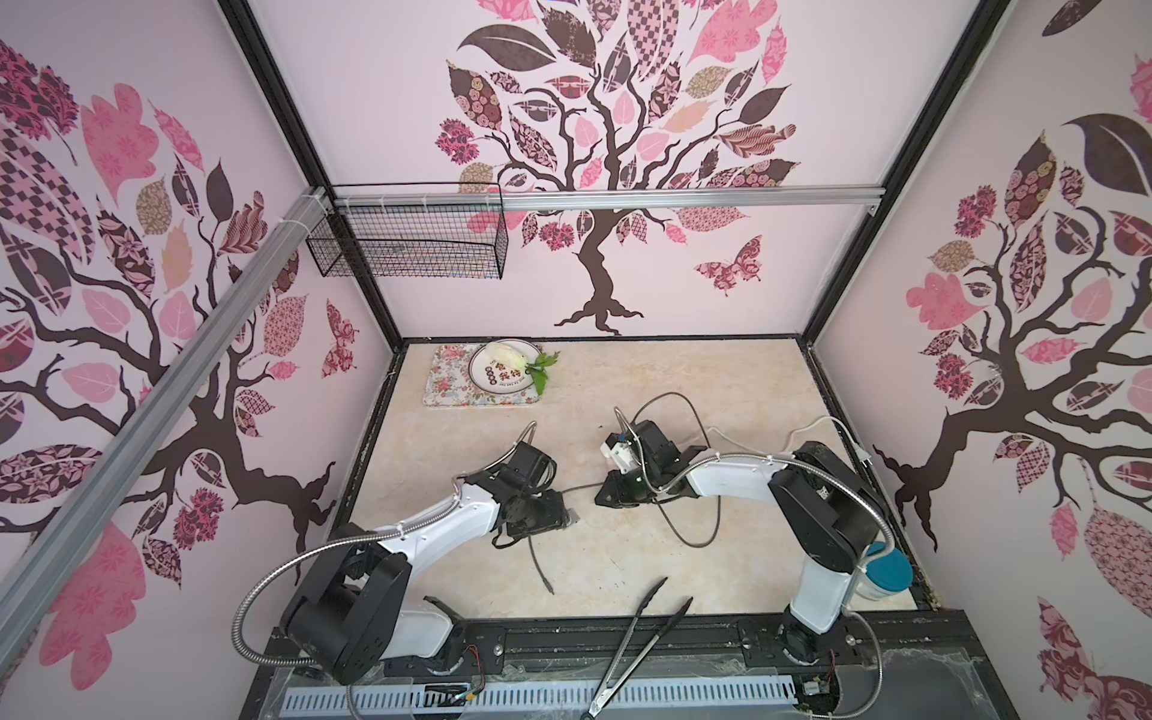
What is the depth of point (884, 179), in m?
0.93
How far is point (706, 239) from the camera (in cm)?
106.1
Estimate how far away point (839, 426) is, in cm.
104.8
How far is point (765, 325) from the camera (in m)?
1.27
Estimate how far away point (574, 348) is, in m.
1.22
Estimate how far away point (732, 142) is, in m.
0.88
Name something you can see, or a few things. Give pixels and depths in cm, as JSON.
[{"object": "white power strip cord", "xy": [861, 452], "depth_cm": 103.1}, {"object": "white flower with leaves", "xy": [510, 353], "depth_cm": 112.6}, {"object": "white patterned plate", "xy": [500, 366], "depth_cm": 116.0}, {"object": "black wire basket", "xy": [409, 224], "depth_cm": 94.9}, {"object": "floral placemat", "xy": [449, 383], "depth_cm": 113.3}, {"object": "black metal tongs", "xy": [627, 669], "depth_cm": 71.9}]
